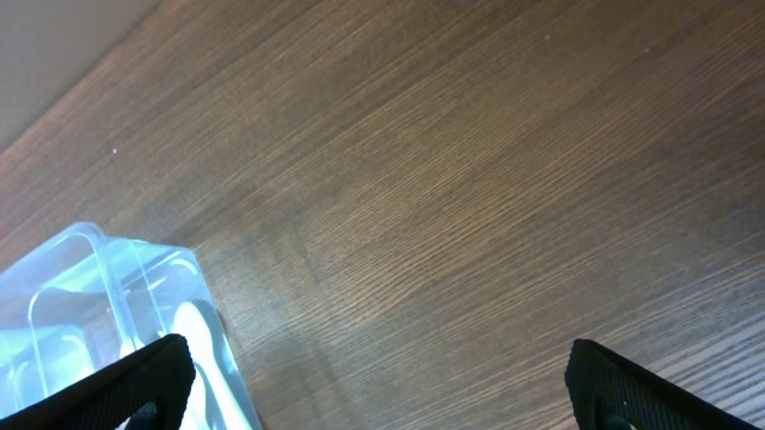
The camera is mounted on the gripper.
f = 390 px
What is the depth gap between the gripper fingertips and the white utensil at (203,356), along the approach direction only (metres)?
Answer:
Something like 0.170 metres.
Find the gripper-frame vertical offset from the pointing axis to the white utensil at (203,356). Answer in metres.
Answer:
Shift 0.171 metres down.
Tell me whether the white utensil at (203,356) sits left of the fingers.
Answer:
Yes.
